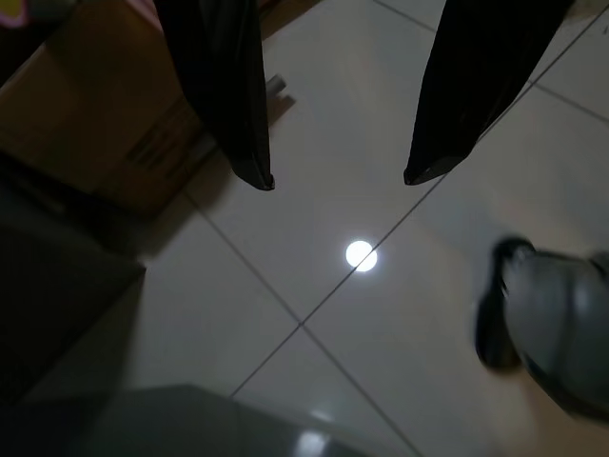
farther from viewpoint the spot at pixel 324,367 vs the spot at pixel 72,31: the spot at pixel 324,367
range to the spot at pixel 359,394: 0.572 metres
estimated depth of the spot at pixel 163,165: 0.695 metres
dist the spot at pixel 408,426 to the spot at pixel 359,394: 0.081 metres
the spot at pixel 162,199 vs the spot at pixel 408,426 farther: the spot at pixel 162,199
the spot at pixel 26,86 distance from viewpoint: 0.457 metres
